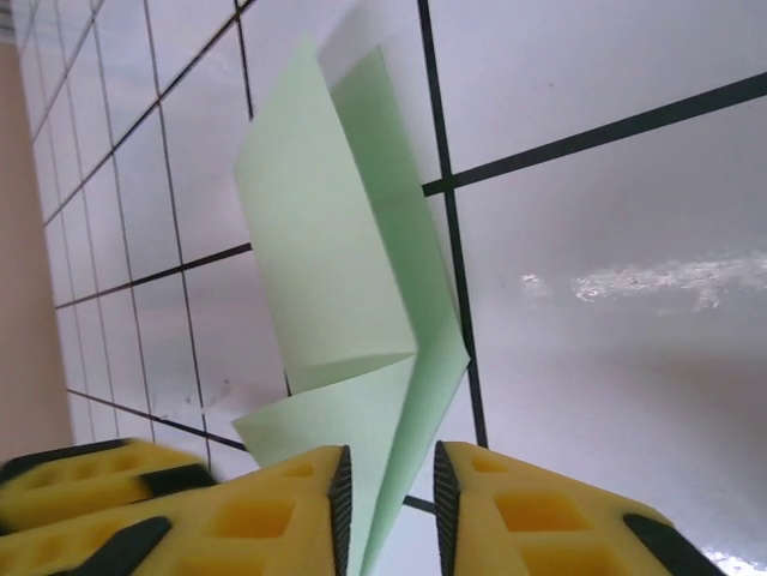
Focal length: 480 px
Which direction along each gripper axis, and how far, to get the fingertips on the paper located at <339, 219>? Use cm. Round it. Just the number. Positive means right and down and forward.
Answer: -2, -2, +9
